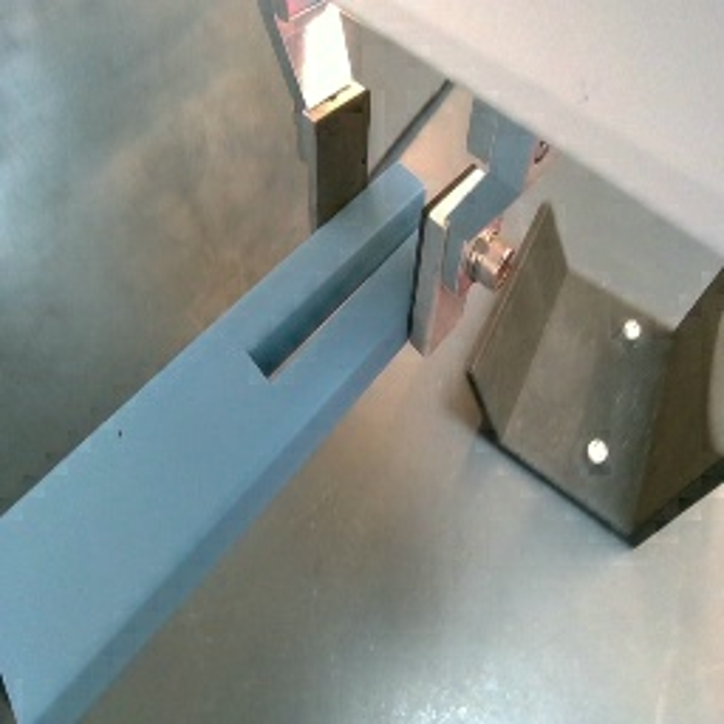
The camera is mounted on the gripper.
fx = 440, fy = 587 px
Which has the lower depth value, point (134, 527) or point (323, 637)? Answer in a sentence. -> Comparing point (134, 527) and point (323, 637), the smaller distance from the camera belongs to point (134, 527).
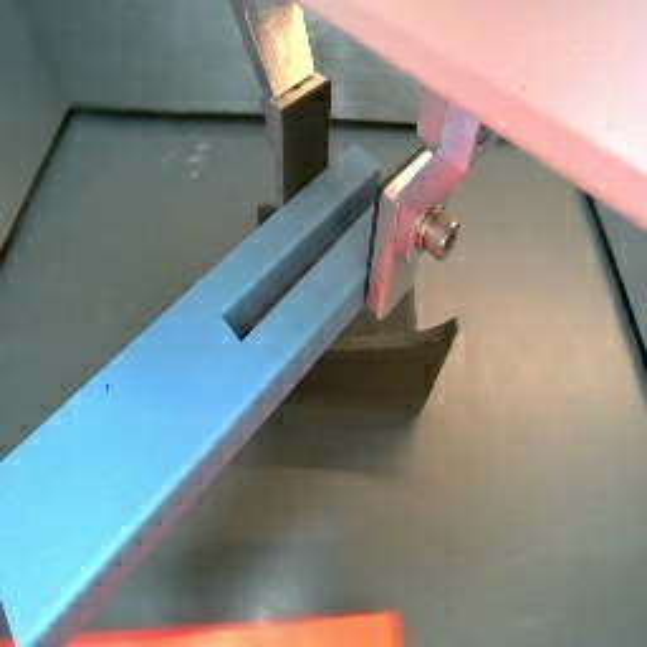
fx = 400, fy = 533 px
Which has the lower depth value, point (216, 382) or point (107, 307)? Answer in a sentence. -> Comparing point (216, 382) and point (107, 307), the smaller distance from the camera belongs to point (216, 382).
